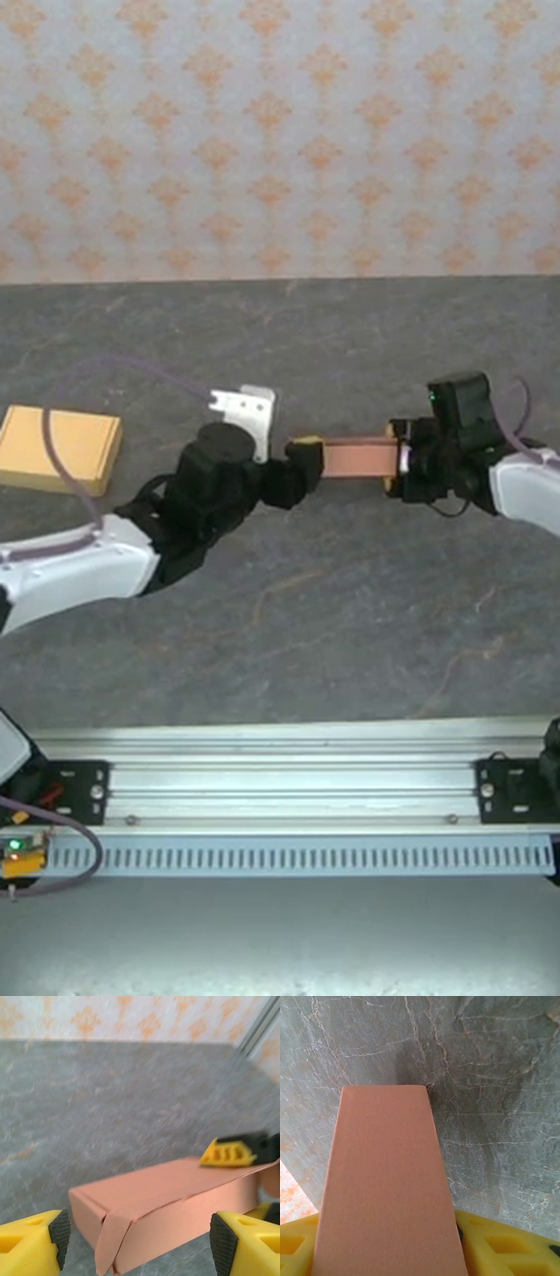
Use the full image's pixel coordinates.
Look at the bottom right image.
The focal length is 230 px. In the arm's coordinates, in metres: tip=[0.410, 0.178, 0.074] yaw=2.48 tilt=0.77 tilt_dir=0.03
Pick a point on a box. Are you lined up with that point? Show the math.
Box: at (387, 1183)
Going straight down, the gripper lands at: (457, 1134)
Gap right in the image ≈ -0.004 m
Gap up in the image ≈ 0.026 m (as if seen from straight overhead; perspective puts the point's pixel below the landing spot)
Image right, in the arm's axes = (cos(yaw), sin(yaw)) = (cos(2.48), sin(2.48)) = (-0.789, 0.614)
Image up, in the arm's axes = (-sin(yaw), cos(yaw)) = (-0.614, -0.789)
Move = gap right × image right + gap up × image up = -0.004 × (-0.789, 0.614) + 0.026 × (-0.614, -0.789) = (-0.013, -0.023) m
New position = tip + move = (0.410, 0.178) + (-0.013, -0.023) = (0.397, 0.155) m
Length of the move = √((-0.013)² + (-0.023)²) = 0.026 m
Lined up (within 0.02 m)? 0.026 ≥ 0.02, so no
